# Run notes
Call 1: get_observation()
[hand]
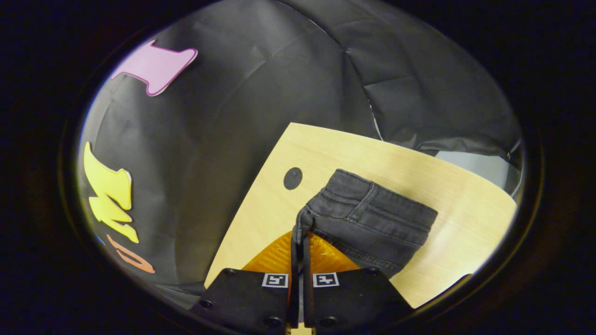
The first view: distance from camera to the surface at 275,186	14 inches
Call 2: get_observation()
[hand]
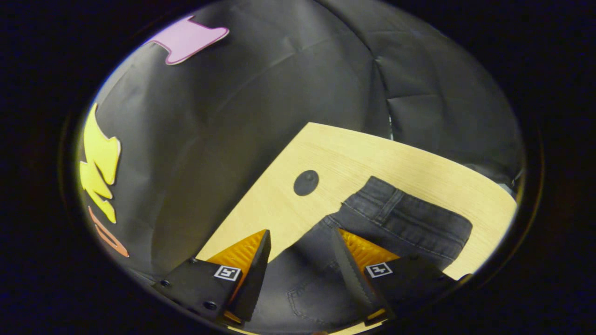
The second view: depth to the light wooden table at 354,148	10 inches
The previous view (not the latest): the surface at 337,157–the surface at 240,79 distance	13 inches
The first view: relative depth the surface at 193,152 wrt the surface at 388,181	4 inches
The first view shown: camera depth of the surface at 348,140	11 inches
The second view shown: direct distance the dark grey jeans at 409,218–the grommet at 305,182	7 inches
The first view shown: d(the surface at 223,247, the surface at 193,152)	15 inches
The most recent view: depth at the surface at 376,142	9 inches
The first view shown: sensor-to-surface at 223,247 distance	17 inches
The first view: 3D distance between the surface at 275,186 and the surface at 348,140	8 inches
